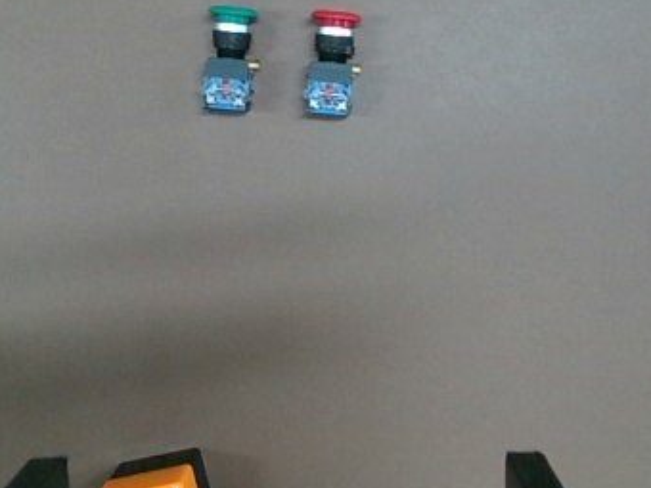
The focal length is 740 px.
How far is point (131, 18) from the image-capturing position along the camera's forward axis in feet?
1.881

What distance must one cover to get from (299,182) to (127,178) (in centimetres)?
13.9

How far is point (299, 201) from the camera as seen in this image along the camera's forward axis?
59.2 cm

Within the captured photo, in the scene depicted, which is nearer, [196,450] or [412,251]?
[412,251]

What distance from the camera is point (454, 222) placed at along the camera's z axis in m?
0.588

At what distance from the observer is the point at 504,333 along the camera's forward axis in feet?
1.969

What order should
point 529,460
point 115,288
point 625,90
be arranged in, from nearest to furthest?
1. point 529,460
2. point 625,90
3. point 115,288

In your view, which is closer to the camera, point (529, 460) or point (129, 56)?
point (529, 460)

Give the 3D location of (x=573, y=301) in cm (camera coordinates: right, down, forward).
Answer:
(19.8, 4.6, 59.2)

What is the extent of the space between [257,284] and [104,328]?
0.133 m

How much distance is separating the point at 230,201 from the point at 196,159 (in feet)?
0.142

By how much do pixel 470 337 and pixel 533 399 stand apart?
2.87 inches

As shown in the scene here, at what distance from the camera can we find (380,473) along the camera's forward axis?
0.626 metres

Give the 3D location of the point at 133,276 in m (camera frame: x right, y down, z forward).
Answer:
(-0.157, 0.026, 0.610)

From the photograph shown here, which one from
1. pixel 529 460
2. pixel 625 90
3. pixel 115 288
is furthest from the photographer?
pixel 115 288

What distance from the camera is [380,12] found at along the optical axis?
0.563 metres

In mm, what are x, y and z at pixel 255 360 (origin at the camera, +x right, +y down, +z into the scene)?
(-57, 95, 616)

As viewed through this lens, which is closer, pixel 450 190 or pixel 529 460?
pixel 529 460

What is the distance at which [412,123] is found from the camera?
0.576m

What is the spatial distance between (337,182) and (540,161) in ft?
0.525

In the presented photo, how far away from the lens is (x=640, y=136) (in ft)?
1.863

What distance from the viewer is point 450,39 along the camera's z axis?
1.848 ft

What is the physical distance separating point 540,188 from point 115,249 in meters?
0.344
